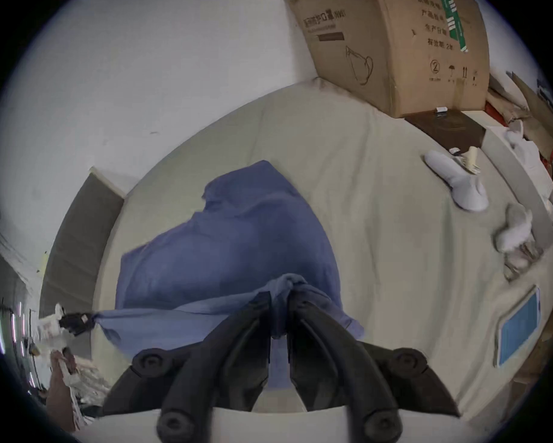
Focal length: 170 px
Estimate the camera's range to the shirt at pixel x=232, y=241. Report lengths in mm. 269 mm
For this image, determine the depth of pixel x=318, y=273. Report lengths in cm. 19.2 cm
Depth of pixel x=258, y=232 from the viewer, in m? 0.256 m
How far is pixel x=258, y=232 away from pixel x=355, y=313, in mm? 174 mm
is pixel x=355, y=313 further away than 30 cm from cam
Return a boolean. False
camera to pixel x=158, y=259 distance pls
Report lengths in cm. 34.0 cm
